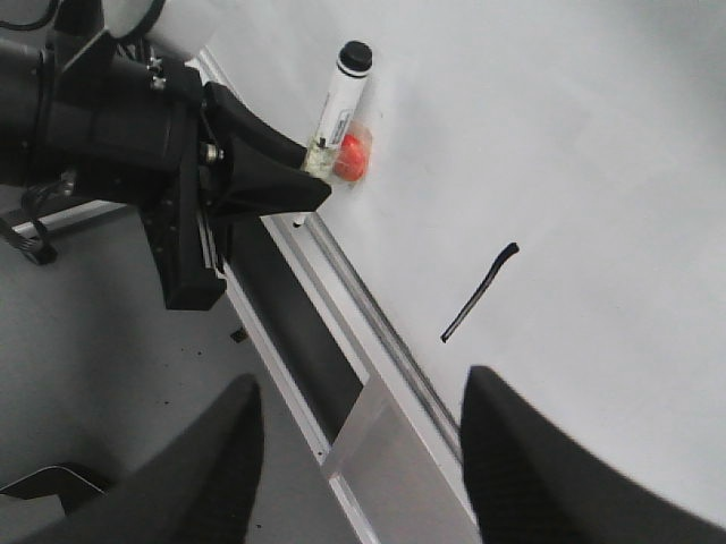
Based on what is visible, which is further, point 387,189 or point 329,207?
point 329,207

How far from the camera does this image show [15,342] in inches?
45.88

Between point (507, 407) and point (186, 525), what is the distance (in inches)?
2.08

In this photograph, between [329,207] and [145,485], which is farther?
[329,207]

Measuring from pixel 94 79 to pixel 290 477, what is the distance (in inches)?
39.22

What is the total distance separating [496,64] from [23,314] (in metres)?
1.29

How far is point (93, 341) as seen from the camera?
119.4 centimetres

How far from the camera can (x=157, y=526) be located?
63 millimetres

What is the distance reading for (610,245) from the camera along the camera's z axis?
0.18 m

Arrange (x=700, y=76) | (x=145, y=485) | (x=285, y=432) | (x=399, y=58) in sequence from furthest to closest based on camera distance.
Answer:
(x=285, y=432), (x=399, y=58), (x=700, y=76), (x=145, y=485)

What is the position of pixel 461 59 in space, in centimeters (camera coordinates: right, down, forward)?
(3.4, -7.4, 20.5)

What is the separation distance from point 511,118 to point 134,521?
0.17 meters

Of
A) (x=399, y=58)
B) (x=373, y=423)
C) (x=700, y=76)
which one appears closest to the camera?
(x=700, y=76)

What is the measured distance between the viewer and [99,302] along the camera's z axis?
1.24 meters

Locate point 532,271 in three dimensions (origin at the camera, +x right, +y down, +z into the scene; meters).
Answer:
(0.064, 0.004, 0.216)

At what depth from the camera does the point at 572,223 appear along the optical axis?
0.19 meters

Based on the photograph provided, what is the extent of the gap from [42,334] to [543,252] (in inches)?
48.93

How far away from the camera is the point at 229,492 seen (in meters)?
0.08

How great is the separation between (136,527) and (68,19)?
209 mm

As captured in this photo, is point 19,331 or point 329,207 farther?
point 19,331

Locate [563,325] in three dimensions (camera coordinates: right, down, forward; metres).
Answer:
(0.075, 0.025, 0.213)

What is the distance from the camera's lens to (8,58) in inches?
7.68

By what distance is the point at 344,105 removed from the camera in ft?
0.84
